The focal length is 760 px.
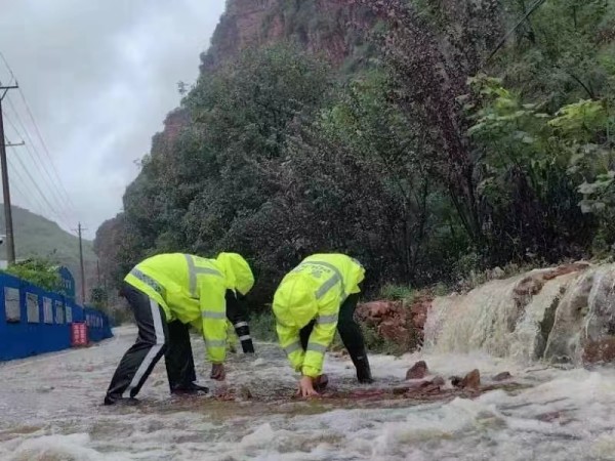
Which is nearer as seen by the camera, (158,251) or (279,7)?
(158,251)

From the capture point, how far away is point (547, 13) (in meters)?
14.3

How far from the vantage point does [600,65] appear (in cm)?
1210

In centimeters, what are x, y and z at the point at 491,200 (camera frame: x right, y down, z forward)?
(270, -44, 1120)

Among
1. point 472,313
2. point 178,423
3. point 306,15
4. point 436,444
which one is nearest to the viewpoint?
point 436,444

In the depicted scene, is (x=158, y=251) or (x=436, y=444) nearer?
(x=436, y=444)

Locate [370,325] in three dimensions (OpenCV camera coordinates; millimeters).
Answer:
(958, 1440, 11594)

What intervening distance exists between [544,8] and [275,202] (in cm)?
777

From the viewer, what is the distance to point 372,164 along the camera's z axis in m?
14.2

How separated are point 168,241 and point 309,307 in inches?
966

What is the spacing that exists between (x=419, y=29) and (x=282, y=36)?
39.5 m

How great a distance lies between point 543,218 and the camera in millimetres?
9898

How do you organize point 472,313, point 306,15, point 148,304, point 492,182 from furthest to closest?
point 306,15
point 492,182
point 472,313
point 148,304

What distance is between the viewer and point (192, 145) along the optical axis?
25594 mm

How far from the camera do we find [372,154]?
14.4 m

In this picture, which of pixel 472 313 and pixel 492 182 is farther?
pixel 492 182

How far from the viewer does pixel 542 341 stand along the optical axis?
7066 millimetres

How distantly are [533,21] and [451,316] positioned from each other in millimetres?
7379

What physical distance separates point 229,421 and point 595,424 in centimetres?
221

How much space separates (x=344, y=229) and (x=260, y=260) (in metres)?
4.23

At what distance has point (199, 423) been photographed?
191 inches

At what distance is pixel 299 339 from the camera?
5949mm

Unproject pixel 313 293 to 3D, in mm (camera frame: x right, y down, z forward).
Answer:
(41, 457, 5535)
